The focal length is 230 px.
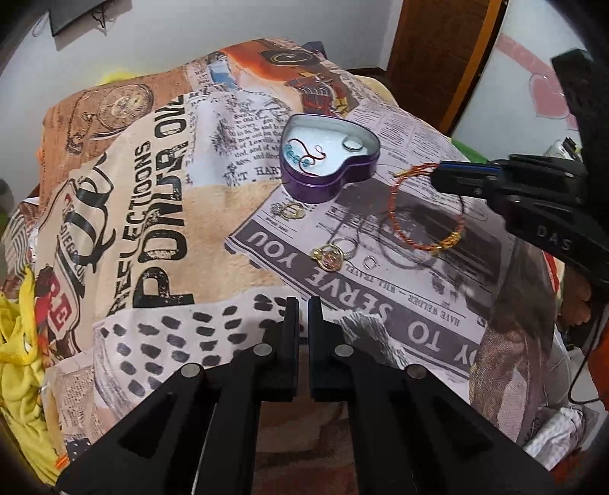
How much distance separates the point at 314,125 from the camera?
9.02 inches

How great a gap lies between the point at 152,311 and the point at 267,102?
272mm

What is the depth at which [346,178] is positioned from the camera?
0.212 metres

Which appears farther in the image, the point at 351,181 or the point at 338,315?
the point at 351,181

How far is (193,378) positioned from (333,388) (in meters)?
0.046

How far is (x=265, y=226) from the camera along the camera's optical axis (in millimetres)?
193

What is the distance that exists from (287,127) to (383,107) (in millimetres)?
201

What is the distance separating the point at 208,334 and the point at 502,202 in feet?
0.585

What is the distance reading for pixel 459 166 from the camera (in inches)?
4.88

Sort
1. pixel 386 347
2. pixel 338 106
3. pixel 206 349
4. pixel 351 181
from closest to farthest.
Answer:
pixel 206 349
pixel 386 347
pixel 351 181
pixel 338 106

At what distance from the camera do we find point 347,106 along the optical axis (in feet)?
1.001

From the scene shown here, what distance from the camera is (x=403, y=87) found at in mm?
1562

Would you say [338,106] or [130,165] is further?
[338,106]

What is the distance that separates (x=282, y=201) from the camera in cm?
21.0

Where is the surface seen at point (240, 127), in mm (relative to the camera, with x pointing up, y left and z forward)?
(136, 74, 237)

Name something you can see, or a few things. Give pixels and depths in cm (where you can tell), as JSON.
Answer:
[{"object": "purple heart-shaped tin", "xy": [353, 173], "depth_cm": 21.1}, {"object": "small clear ring", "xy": [370, 262]}, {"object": "silver ring", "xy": [353, 144]}, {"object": "blue-beaded cord bracelet", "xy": [290, 154]}, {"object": "red-and-gold braided bracelet", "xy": [418, 243]}, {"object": "wooden door", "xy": [437, 57]}]

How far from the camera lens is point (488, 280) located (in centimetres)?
15.5

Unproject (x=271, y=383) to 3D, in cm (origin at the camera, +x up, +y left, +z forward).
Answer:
(-4.5, 1.1, 6.6)
